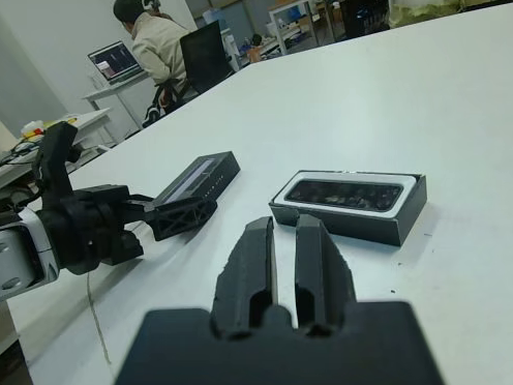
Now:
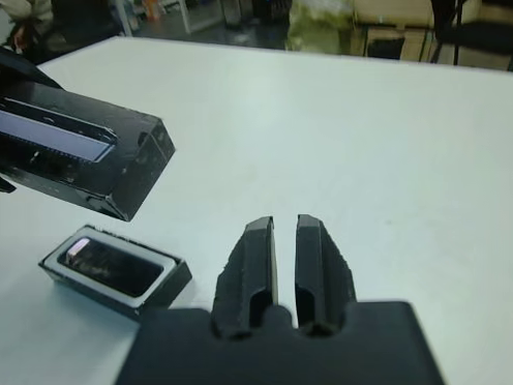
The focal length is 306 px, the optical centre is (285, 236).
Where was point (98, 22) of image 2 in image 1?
[219, 74]
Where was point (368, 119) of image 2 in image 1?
out of view
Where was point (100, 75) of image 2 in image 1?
[249, 87]
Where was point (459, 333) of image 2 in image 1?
out of view
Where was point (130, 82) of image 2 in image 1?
[278, 84]
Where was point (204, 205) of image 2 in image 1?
[405, 141]
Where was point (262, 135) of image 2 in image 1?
[439, 78]
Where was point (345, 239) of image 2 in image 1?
out of view
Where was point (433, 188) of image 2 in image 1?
out of view
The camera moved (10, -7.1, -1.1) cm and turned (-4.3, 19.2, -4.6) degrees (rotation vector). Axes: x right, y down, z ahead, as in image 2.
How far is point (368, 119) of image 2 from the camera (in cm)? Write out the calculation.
In image 1: out of view, so can't triangulate
Estimated depth ≈ 40.7 cm
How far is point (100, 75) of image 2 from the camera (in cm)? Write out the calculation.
In image 1: (249, 87)
Lens distortion: small
Corrected for the turn = (249, 87) rotated by (4.3, -19.2, 4.6) degrees = (148, 33)
Shift in x = 148 − 100 = 48 px
Pixels from centre = 148 − 285 = -137 px
Depth = (focal length × move right − pixels from centre × move ahead) / shift = (306 × 10 − (-137) × (-1.1)) / 48 = (3060 − 150.7) / 48 = 2909.3 / 48 = 60.6 cm
